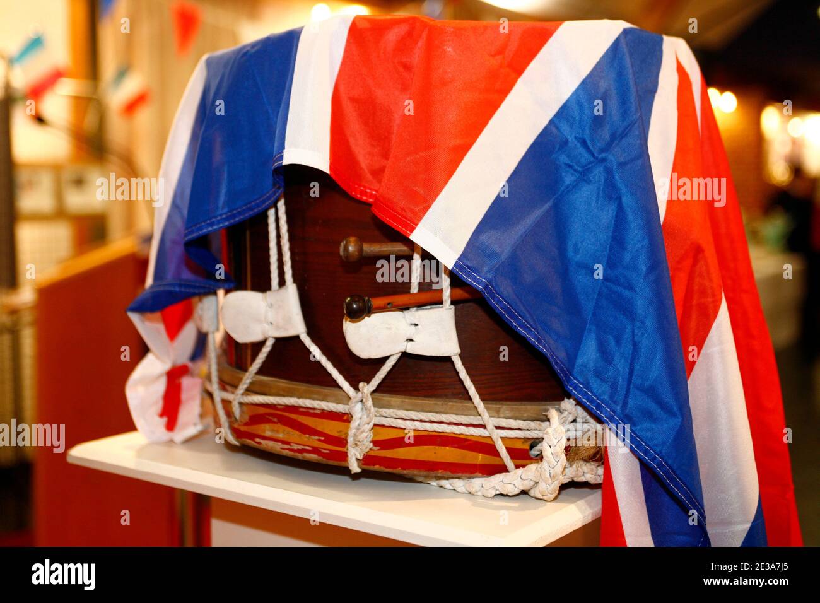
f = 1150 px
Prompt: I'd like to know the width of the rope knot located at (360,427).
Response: About 22 mm across.

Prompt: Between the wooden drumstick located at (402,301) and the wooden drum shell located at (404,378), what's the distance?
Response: roughly 83 mm

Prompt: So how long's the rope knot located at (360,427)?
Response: 83 mm end to end.

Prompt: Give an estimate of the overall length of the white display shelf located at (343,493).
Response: around 492 mm

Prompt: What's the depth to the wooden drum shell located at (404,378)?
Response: Approximately 1076 mm.

